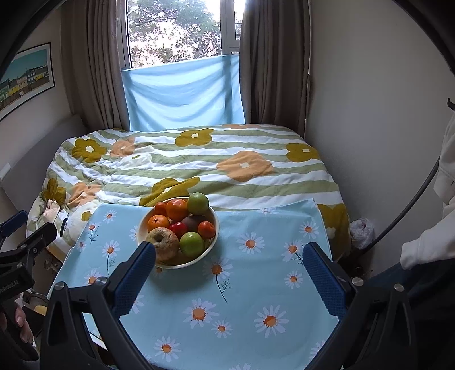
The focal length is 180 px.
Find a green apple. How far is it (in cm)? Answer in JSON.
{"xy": [192, 242], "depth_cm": 33.4}
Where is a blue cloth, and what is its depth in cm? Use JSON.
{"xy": [198, 91], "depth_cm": 135.1}
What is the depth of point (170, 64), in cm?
115.2
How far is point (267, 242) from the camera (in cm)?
38.8
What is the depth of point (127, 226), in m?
0.43
